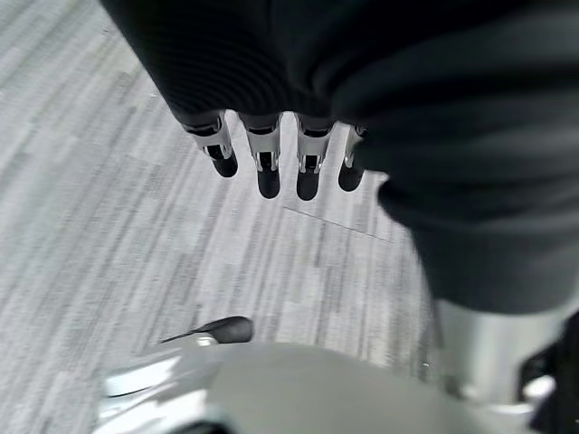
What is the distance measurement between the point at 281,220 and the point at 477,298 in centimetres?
55.9

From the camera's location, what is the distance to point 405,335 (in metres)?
0.622

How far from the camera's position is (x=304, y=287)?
600 mm

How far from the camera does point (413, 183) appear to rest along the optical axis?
0.065 meters

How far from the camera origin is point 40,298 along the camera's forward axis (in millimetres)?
491

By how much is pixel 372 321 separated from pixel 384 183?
594mm

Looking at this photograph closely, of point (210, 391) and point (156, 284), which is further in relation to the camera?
point (156, 284)

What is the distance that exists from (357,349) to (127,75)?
0.783 metres

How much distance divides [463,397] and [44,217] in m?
0.680

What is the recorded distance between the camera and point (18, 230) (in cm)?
51.0

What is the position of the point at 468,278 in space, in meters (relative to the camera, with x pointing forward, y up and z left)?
(0.080, -0.013, -0.048)

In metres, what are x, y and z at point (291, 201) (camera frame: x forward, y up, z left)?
(0.653, 0.075, 0.010)

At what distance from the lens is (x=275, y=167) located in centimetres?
16.8

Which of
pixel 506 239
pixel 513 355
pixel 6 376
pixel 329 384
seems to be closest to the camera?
pixel 506 239

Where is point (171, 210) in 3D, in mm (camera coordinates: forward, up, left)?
(581, 48, 256)

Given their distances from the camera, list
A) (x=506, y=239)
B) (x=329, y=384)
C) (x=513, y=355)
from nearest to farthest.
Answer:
(x=506, y=239) → (x=513, y=355) → (x=329, y=384)

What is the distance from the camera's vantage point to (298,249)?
2.046ft

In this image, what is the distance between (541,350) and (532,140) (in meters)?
0.079

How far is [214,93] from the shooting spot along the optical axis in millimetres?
76

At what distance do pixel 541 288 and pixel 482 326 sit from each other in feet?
0.063

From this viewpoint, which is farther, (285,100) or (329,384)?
(329,384)

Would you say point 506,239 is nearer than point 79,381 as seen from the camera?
Yes

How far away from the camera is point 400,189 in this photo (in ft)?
0.224
